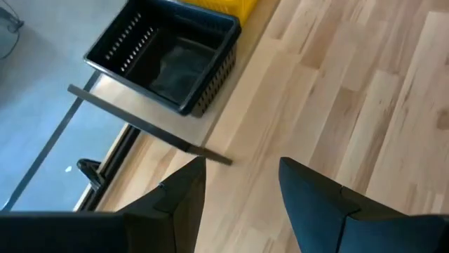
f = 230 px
lateral correction for the black basket near <168, 60>: 86 millimetres to the left
forward end effector travel left to the black basket near <168, 60>: 211 millimetres
gripper-frame vertical shift to the black basket near <168, 60>: 38 millimetres up
